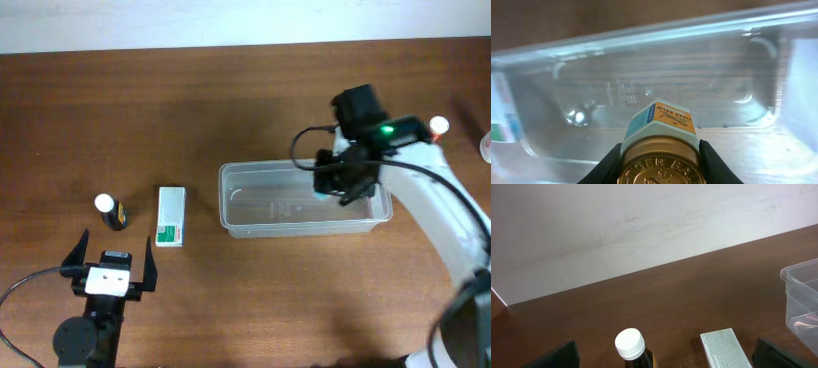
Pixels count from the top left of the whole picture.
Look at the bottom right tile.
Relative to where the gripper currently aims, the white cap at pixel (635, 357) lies 3.1 cm left and 6.7 cm down.
